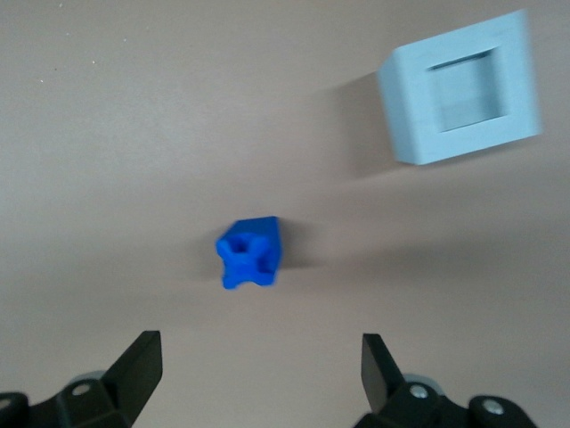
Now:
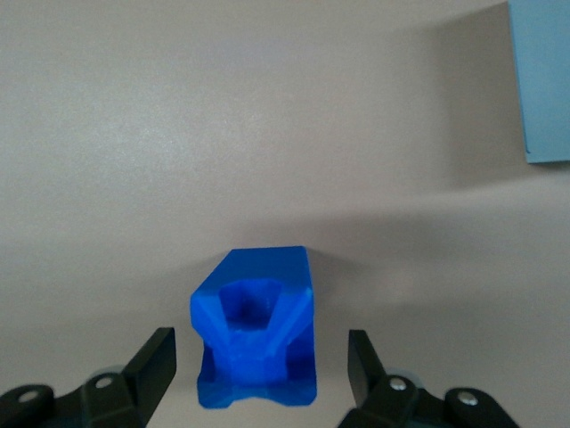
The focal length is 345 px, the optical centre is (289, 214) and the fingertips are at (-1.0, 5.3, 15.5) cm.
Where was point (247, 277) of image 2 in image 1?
[241, 232]
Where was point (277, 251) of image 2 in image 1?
[259, 219]
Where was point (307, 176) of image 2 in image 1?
[273, 177]
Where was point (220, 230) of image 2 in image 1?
[228, 210]
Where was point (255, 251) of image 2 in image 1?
[247, 220]
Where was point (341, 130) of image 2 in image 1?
[290, 150]
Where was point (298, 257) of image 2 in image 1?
[272, 222]
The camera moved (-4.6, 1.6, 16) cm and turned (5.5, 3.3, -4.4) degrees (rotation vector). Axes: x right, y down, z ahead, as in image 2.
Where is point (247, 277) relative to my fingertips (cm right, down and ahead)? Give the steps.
Same point in image 1: (241, 232)
Lens distortion: small
With the camera's turn undone = (241, 232) rotated by (-5.5, -3.3, 4.4) degrees = (217, 261)
Disparity in x = 217 − 247 = -30 px
Pixels from centre = 217 − 289 = -72 px
Depth = (focal length × move right − pixels from centre × move ahead) ÷ disparity = (345 × (-4.6) − (-72) × 16) ÷ (-30) = (-1587 − (-1152)) ÷ (-30) = -435 ÷ (-30) = 14.5 cm
Right of the camera = (x − centre x) × depth ÷ focal length = (247 − 289) × 14.5 ÷ 345 = -1.8 cm
Down from the camera = (y − centre y) × depth ÷ focal length = (277 − 214) × 14.5 ÷ 345 = 2.6 cm
Offset = (right, down, depth) − fingertips = (-1.8, 2.6, 14.5) − (-1.0, 5.3, 15.5) = (-0.8, -2.7, -1.0) cm
Between the fingers? no
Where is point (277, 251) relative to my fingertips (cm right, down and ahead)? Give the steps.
Same point in image 1: (259, 219)
Lens distortion: small
With the camera's turn undone = (259, 219) rotated by (-5.5, -3.3, 4.4) degrees = (237, 249)
Disparity in x = 237 − 277 = -40 px
Pixels from centre = 237 − 289 = -52 px
Depth = (focal length × move right − pixels from centre × move ahead) ÷ disparity = (345 × (-4.6) − (-52) × 16) ÷ (-40) = (-1587 − (-832)) ÷ (-40) = -755 ÷ (-40) = 18.9 cm
Right of the camera = (x − centre x) × depth ÷ focal length = (277 − 289) × 18.9 ÷ 345 = -0.7 cm
Down from the camera = (y − centre y) × depth ÷ focal length = (251 − 214) × 18.9 ÷ 345 = 2.0 cm
Offset = (right, down, depth) − fingertips = (-0.7, 2.0, 18.9) − (-1.0, 5.3, 15.5) = (0.3, -3.3, 3.4) cm
Between the fingers? no
